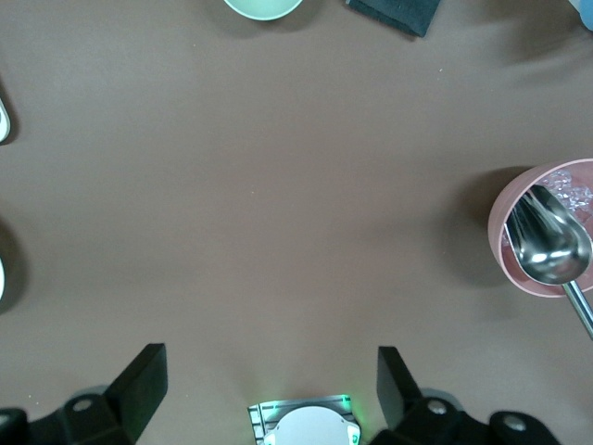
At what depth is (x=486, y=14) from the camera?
1.519 ft

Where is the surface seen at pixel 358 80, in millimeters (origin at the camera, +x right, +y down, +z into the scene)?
(81, -196, 487)

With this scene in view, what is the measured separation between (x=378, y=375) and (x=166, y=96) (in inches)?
18.50

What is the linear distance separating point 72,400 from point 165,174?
459 mm

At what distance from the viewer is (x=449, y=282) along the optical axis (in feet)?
1.96

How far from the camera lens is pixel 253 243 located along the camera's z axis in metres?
0.57

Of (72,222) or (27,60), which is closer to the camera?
(27,60)

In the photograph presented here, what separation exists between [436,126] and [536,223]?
0.652 ft

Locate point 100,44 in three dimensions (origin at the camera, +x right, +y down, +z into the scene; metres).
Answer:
(-0.261, -0.235, 0.466)

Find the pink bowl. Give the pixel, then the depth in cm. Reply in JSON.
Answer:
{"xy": [501, 219], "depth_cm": 46.9}

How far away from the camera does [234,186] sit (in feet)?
1.75

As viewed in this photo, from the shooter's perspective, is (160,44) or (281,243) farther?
(281,243)

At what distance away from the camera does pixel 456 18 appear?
0.46 m

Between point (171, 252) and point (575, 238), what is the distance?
59.3 centimetres

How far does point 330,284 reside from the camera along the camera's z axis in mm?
594

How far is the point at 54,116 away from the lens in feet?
1.63

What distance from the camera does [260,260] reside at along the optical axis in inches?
22.74

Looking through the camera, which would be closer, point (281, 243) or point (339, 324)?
point (281, 243)
